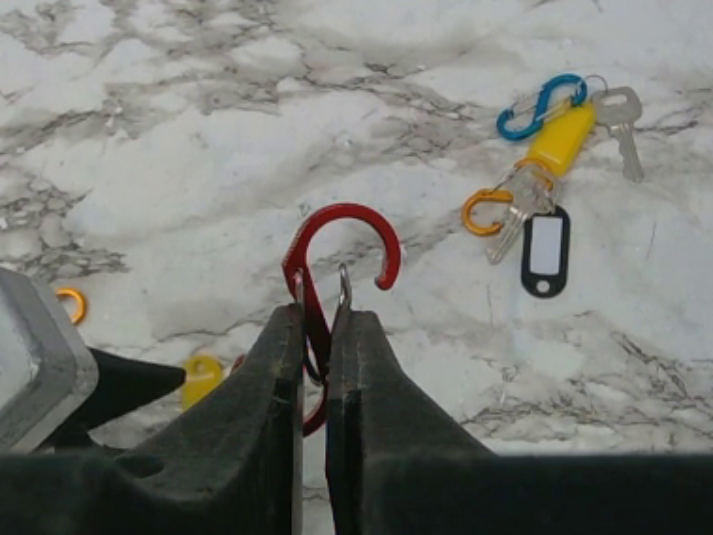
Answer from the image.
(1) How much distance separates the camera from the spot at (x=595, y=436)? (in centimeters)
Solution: 33.8 cm
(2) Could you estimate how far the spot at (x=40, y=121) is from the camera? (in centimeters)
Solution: 45.3 cm
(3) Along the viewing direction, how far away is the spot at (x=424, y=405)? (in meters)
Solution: 0.094 m
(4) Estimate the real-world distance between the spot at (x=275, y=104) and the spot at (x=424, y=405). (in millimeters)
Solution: 351 mm
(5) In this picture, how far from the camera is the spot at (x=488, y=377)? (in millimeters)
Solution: 355 mm
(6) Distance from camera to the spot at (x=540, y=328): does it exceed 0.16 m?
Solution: yes
